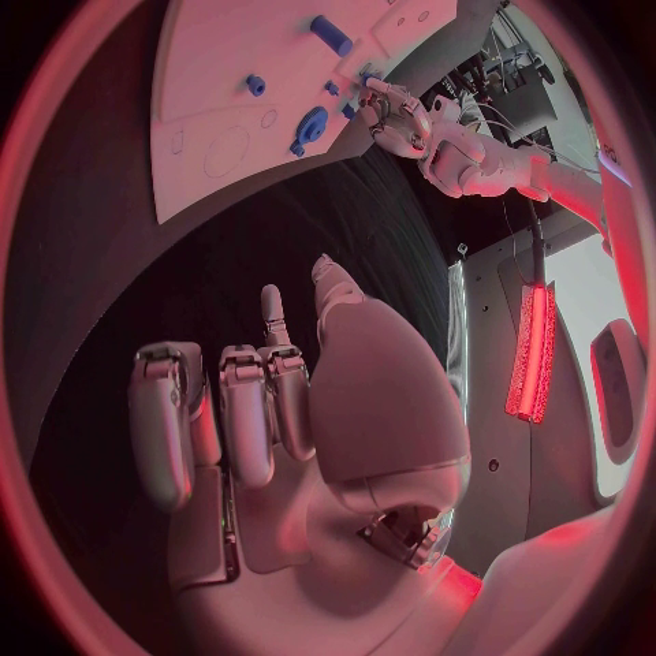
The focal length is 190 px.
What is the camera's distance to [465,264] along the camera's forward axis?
222.0cm

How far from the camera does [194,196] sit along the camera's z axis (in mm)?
172

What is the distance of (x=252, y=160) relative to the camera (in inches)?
8.27

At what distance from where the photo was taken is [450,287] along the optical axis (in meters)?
2.188

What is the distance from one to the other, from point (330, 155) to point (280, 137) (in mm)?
265

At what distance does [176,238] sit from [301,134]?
225mm

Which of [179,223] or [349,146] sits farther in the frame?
[349,146]

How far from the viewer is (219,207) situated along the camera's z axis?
0.245m

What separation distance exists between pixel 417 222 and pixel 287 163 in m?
2.099

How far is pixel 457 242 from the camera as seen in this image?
2254 millimetres

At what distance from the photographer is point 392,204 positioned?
1.488 m

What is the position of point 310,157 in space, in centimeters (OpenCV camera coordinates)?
(-2.8, -31.1, 35.5)

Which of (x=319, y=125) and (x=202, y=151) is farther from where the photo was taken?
(x=319, y=125)

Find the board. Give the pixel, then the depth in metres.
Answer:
(219,152), 0.150 metres

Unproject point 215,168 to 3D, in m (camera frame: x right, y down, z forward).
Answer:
(-0.128, -0.151, 0.166)

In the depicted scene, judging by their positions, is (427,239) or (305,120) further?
(427,239)

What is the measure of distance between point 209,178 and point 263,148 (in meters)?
0.085

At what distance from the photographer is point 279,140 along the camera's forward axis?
216 millimetres
